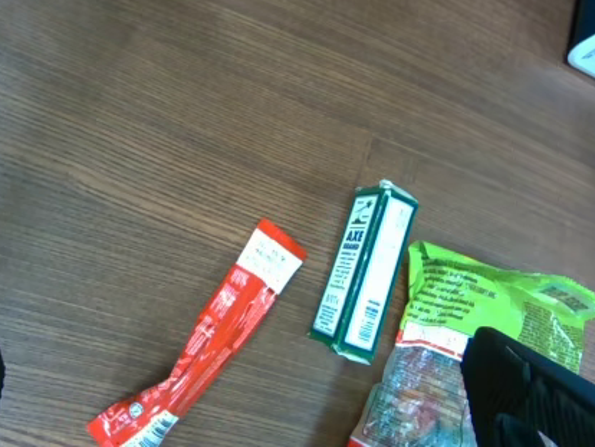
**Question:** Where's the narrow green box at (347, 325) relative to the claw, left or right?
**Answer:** right

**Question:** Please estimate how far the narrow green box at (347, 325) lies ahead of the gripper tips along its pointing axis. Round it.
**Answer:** about 0.12 meters

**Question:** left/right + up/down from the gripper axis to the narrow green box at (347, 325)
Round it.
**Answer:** right: 0.06 meters; down: 0.11 meters

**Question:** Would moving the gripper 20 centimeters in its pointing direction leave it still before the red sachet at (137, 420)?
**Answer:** no

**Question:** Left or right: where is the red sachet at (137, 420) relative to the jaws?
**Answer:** left

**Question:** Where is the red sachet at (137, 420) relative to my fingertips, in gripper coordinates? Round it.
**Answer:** left: 0.05 meters; down: 0.14 meters; forward: 0.09 meters

